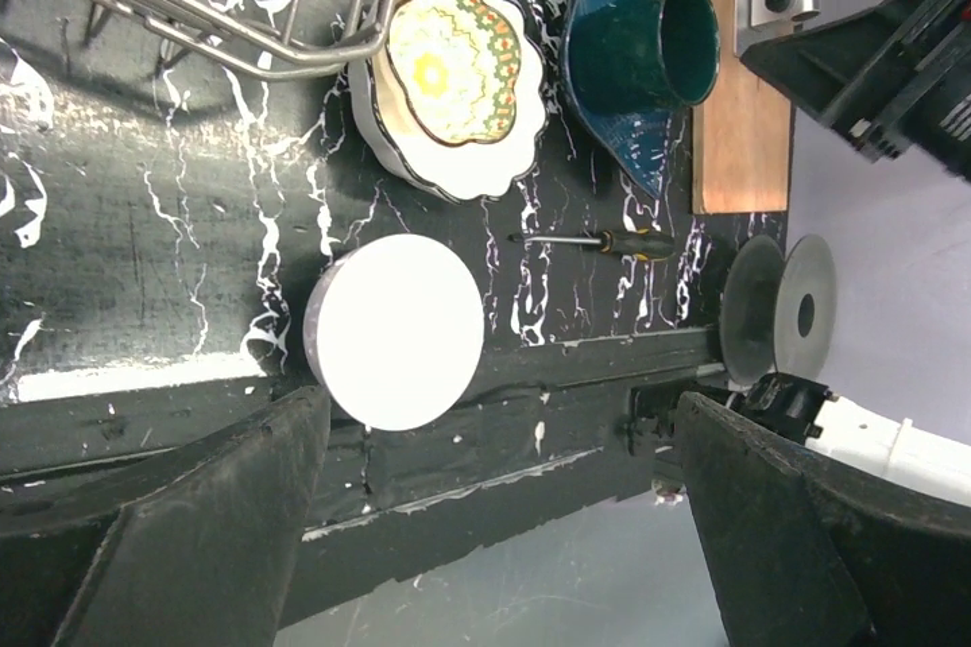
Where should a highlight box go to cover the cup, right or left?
Right.

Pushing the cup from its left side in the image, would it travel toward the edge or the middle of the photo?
The edge.

